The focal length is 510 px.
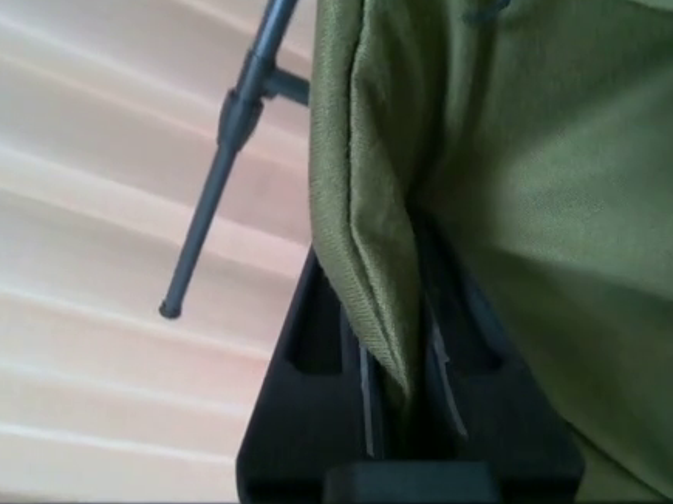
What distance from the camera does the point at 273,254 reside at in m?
0.896

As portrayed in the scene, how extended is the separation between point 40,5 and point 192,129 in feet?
0.802

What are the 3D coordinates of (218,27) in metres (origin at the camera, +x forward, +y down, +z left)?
(0.682, -0.310, 0.161)

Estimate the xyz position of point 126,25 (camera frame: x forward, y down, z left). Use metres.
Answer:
(0.665, -0.305, 0.282)

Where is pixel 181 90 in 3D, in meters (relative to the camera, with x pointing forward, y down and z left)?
(0.727, -0.236, 0.225)

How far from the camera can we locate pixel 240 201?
83.2 centimetres

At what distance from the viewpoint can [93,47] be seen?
2.238 feet

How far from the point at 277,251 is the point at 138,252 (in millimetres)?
249

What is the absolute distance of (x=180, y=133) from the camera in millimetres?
765

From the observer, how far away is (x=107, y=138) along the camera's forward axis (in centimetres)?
75.8

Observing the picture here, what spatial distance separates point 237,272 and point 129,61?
0.390m

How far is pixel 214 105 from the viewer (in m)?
0.741

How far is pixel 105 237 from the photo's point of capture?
87.2 cm

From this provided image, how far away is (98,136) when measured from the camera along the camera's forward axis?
75.5 centimetres

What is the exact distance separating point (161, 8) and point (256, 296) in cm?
50.3

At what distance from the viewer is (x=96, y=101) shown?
72.5 centimetres
